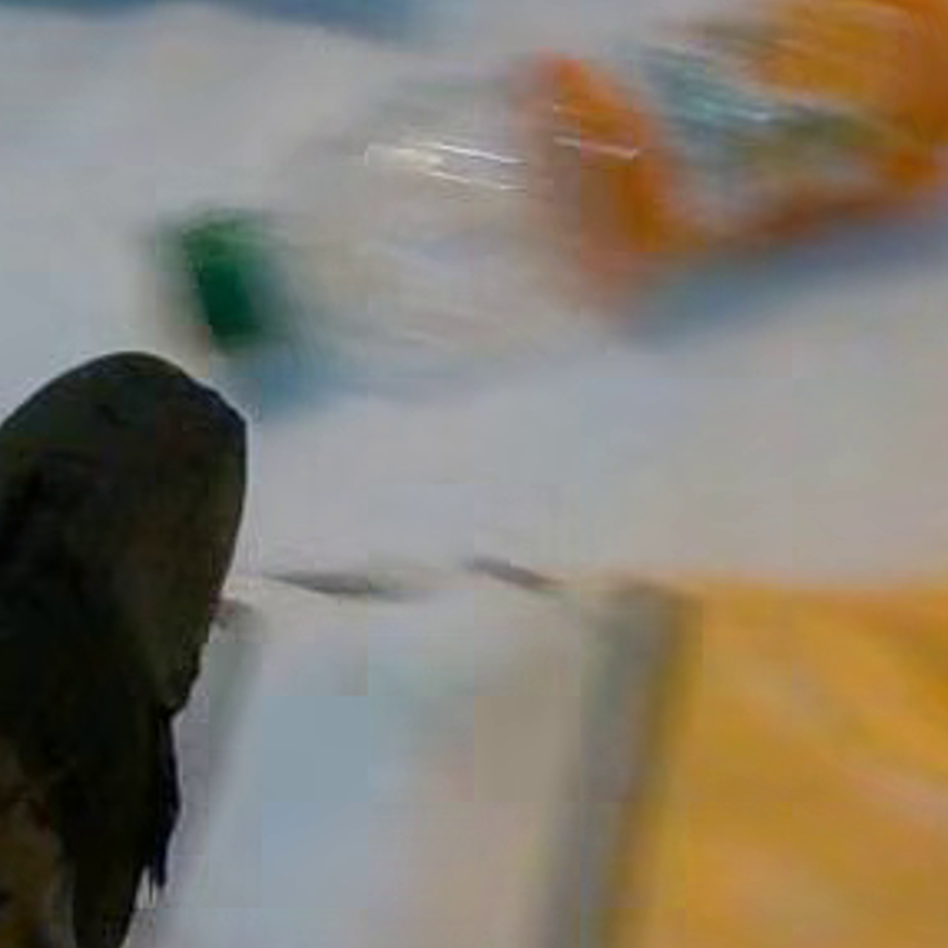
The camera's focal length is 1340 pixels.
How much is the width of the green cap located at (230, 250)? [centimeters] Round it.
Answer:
Looks like 2cm.
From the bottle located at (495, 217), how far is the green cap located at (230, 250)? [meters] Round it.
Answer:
Roughly 0.06m in a straight line.
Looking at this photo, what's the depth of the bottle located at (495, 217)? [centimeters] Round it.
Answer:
About 30cm from the camera.
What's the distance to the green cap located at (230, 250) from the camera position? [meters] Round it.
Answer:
0.27m or so.
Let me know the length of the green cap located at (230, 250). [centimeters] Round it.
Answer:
I make the green cap located at (230, 250) about 3cm.
